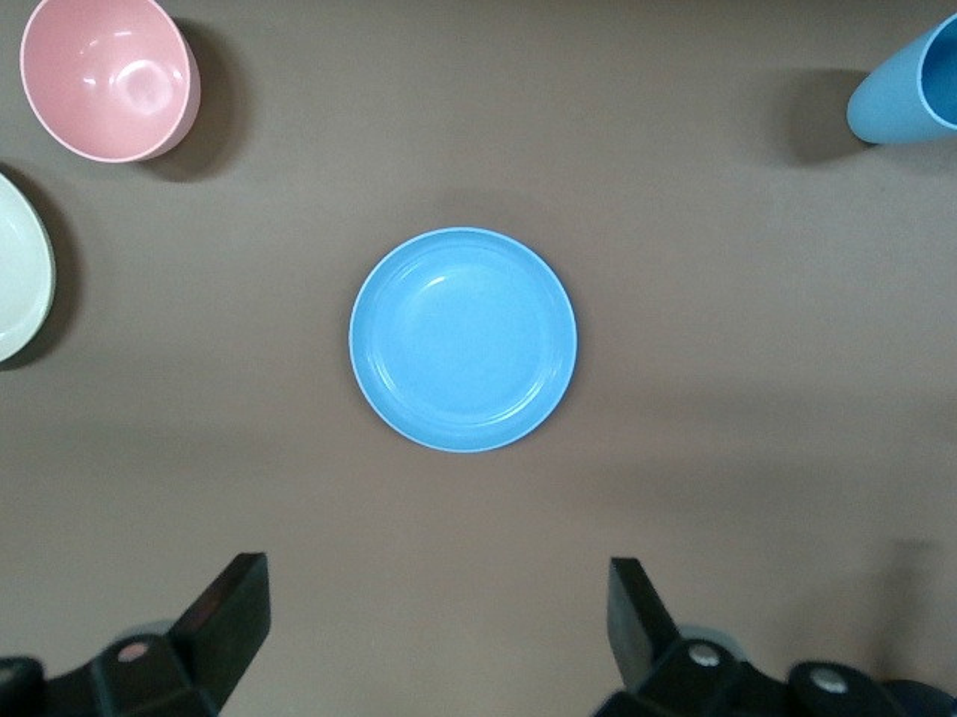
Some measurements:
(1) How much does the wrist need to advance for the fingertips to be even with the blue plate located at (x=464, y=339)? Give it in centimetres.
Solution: approximately 36.5cm
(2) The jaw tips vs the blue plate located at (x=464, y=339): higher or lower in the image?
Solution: lower
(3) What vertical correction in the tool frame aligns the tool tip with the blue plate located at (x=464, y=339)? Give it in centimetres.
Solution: 3.7cm up
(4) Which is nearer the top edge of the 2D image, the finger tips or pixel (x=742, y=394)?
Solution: pixel (x=742, y=394)
